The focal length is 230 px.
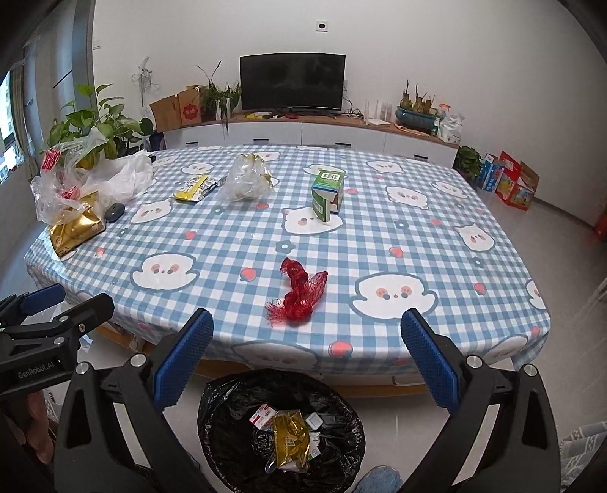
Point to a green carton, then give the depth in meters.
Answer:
(327,194), 0.394 meters

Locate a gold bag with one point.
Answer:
(74, 230)

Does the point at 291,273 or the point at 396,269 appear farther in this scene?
the point at 396,269

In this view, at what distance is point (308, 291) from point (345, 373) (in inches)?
4.96

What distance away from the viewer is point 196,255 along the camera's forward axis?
0.33 meters

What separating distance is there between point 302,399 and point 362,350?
0.30m

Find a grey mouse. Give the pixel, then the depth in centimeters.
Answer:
(115,211), 38.3 centimeters

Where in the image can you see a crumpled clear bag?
[249, 177]

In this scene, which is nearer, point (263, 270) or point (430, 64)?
point (263, 270)

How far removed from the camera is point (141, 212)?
41.1cm

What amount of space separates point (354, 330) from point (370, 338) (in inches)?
0.80

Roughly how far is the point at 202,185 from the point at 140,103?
2013 millimetres

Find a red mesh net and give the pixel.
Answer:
[300, 291]

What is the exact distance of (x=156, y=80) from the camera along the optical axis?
4.300 ft

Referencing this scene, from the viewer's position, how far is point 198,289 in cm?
28.5

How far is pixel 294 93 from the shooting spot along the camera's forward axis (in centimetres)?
137.5

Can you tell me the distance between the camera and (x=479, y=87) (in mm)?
1157

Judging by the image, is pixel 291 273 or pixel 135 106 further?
pixel 135 106

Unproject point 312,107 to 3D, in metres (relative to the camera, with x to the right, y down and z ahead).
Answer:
(0.020, -0.985, 1.449)

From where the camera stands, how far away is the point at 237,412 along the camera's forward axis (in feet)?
1.28

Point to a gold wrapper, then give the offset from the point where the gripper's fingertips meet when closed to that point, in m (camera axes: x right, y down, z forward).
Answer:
(291, 438), offset (-0.043, 0.409, 0.278)

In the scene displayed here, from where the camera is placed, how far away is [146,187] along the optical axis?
47.6 centimetres

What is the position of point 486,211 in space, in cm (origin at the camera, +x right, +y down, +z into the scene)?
(45.8, -9.1, 47.5)
